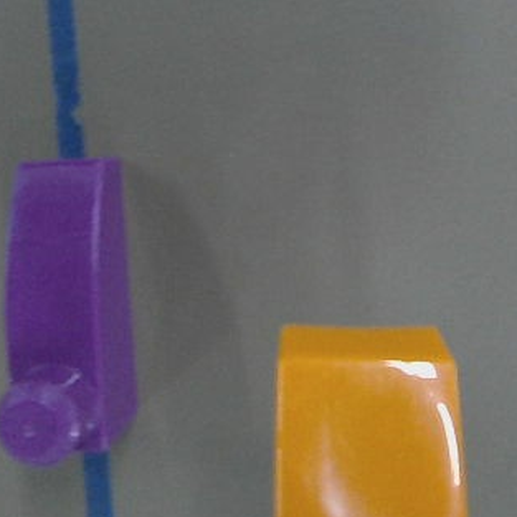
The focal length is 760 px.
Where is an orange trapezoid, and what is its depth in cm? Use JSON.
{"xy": [372, 431], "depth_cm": 13.0}
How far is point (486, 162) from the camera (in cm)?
27.2
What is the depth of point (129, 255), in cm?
28.2
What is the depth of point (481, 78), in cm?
27.2
